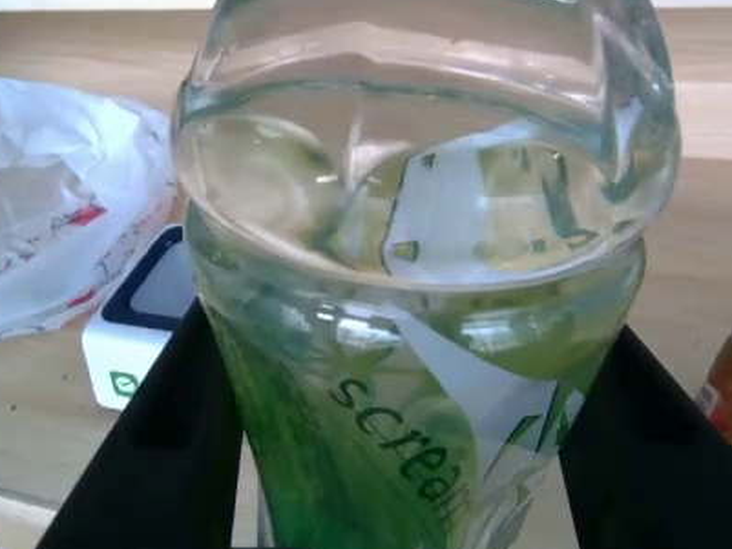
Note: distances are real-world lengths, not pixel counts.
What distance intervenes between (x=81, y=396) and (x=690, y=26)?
1.849 ft

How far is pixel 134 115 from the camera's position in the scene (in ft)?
1.872

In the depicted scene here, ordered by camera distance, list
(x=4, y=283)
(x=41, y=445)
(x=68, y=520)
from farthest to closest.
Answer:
(x=4, y=283), (x=41, y=445), (x=68, y=520)

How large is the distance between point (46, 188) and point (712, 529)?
64.2 cm

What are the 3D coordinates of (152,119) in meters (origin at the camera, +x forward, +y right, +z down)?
(0.557, -0.199, -0.144)

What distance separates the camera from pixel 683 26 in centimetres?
53.1

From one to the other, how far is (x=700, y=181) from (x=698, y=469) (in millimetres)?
548

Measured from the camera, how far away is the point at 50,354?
0.397m

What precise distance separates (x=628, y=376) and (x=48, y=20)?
31.95 inches

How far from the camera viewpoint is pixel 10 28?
73.1cm

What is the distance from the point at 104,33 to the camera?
0.703 metres

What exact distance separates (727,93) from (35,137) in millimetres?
648

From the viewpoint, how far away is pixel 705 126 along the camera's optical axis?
1.879 feet

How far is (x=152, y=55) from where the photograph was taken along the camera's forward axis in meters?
0.703

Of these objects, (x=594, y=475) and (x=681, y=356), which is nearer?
(x=594, y=475)

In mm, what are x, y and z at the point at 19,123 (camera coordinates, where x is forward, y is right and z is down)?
(570, -333, -145)

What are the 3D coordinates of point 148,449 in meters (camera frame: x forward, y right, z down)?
(0.080, -0.030, 0.024)

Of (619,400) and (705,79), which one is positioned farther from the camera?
(705,79)

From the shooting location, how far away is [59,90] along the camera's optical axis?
0.568 metres

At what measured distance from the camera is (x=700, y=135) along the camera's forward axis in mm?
579

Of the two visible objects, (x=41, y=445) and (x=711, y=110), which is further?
(x=711, y=110)

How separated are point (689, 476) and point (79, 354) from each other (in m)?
0.396

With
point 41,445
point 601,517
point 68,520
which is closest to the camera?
point 68,520
